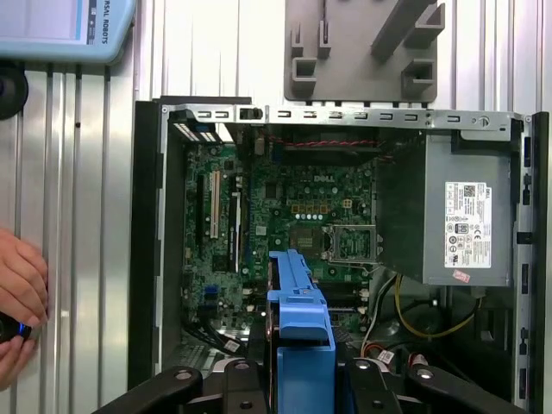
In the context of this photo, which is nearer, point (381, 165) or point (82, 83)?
point (381, 165)

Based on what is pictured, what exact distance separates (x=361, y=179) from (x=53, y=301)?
45.1 centimetres

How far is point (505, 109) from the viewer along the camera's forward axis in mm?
469

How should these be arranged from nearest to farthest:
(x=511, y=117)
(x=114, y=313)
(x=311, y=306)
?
(x=311, y=306) < (x=511, y=117) < (x=114, y=313)

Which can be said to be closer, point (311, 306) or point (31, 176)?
point (311, 306)

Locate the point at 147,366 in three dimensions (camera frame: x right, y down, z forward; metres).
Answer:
(-0.107, 0.133, 0.289)

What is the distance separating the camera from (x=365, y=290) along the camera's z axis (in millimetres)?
435

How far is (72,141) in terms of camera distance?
0.470 meters

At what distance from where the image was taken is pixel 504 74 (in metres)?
0.470

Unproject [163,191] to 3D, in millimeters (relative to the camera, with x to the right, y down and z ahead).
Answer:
(-96, -17, 297)

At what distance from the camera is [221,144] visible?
449 mm

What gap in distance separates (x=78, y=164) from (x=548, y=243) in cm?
54.5

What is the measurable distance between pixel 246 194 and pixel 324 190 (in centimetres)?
11.0

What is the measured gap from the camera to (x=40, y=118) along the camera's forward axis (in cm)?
47.0

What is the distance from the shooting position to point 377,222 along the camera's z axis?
0.439m

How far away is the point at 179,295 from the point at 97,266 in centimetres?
13.2

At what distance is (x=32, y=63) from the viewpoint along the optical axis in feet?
1.541

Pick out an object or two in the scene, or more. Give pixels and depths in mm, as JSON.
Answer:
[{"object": "grey power supply box", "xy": [457, 216], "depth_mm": 308}]
